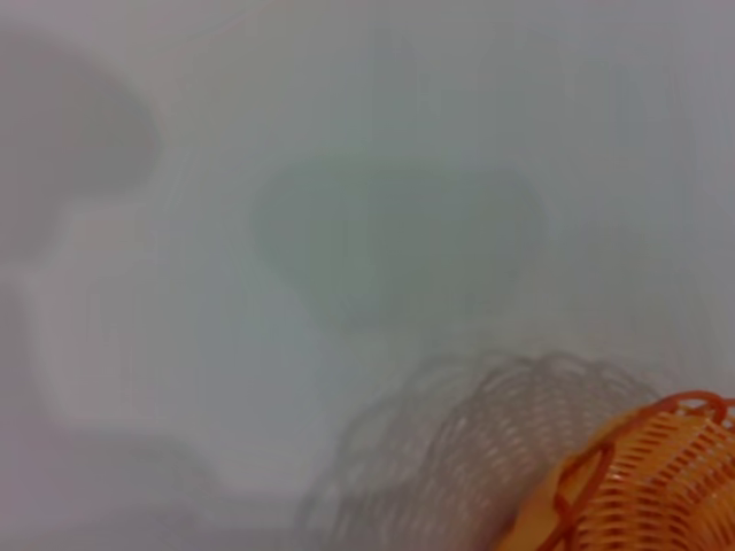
1. Tell me the distance from the viewpoint to the spot at pixel <449, 292>.
About 228 mm
2. So how far is the spot at pixel <40, 49> from the spot at pixel <291, 515>?
About 127 mm
3. Range to the spot at pixel <291, 515>?
About 183 mm
4. If I drew a straight line from the spot at pixel <542, 175> to the spot at pixel <279, 21>, how long would it be?
About 120 mm
5. Could you figure out which of the spot at pixel <279, 21> and the spot at pixel <40, 49> is farther away?
The spot at pixel <279, 21>
6. How much distance separates the camera from the spot at pixel <184, 40>?
About 180 mm
7. Who is nearer to the camera, the spot at pixel <164, 253> or the spot at pixel <542, 175>?
The spot at pixel <164, 253>
